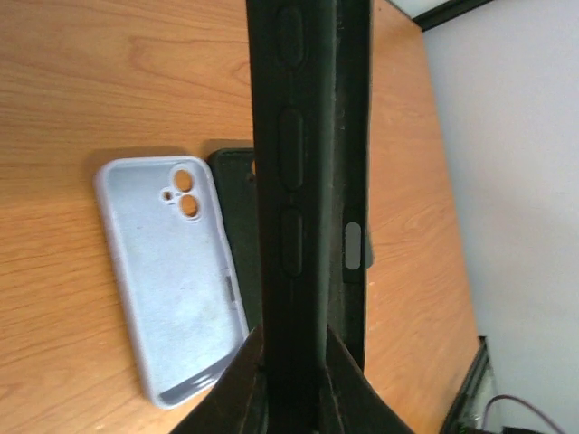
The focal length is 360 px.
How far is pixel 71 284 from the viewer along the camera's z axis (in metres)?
0.186

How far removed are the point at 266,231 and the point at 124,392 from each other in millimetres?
187

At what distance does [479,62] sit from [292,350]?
0.843 metres

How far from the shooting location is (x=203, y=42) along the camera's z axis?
27.9 centimetres

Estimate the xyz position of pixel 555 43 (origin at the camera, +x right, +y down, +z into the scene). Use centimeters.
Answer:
(50.1, -32.4, 65.2)

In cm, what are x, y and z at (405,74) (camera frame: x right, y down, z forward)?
(21.4, -25.8, 63.3)

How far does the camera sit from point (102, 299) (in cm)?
19.7

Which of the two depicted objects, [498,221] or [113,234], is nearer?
[113,234]

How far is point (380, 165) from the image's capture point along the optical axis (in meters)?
0.498

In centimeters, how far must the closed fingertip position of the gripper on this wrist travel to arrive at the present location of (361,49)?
9.3

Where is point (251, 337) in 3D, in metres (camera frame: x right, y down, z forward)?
(-0.008, 0.028, 0.083)

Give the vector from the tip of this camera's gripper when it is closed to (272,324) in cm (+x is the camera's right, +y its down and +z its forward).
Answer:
(-0.4, -1.4, -2.4)

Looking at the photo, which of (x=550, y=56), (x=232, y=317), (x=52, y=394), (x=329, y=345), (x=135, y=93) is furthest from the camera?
(x=550, y=56)

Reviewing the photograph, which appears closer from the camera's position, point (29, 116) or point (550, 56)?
point (29, 116)

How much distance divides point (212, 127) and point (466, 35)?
0.706 m

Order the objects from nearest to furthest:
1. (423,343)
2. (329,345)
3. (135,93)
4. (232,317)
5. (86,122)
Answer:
(329,345)
(86,122)
(135,93)
(232,317)
(423,343)

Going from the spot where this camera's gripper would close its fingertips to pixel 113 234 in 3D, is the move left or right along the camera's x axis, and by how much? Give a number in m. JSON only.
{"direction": "left", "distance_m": 0.100}

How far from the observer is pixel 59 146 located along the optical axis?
0.191 m

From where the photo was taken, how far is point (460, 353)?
2.182 feet

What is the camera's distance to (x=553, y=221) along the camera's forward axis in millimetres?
694

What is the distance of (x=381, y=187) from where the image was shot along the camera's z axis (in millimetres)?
492

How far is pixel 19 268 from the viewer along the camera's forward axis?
170 mm

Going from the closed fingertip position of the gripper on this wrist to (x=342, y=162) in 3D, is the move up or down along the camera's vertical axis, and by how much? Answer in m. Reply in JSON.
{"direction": "up", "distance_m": 0.054}

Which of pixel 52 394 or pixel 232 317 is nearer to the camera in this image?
pixel 52 394

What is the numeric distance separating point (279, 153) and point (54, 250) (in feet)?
0.566

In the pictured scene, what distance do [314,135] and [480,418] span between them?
845 millimetres

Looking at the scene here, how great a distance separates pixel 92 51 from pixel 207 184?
0.351 feet
